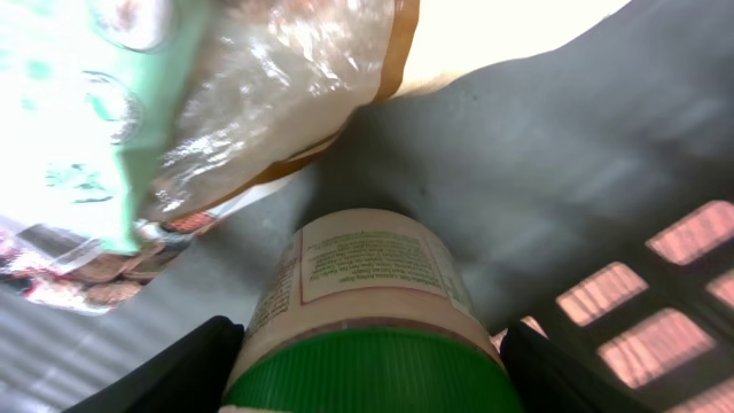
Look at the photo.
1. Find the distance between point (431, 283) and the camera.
~8.9 centimetres
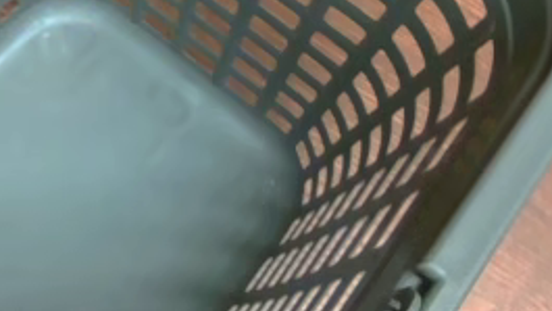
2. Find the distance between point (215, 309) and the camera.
~42.2 centimetres
